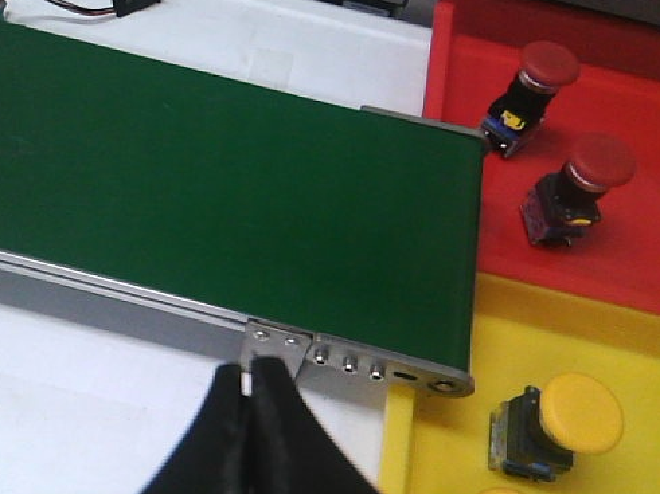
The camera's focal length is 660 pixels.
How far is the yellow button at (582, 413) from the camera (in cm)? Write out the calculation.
True size ≈ 3.7 cm
Edge pixels: (541, 413), (621, 413)
Apparent size = 621 − 541 = 80 px
Distance from the camera = focal length × true size / apparent size = 660 × 3.7 / 80 = 30.5 cm
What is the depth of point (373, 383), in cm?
38.5
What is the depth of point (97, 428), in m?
0.36
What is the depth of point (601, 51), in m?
0.52
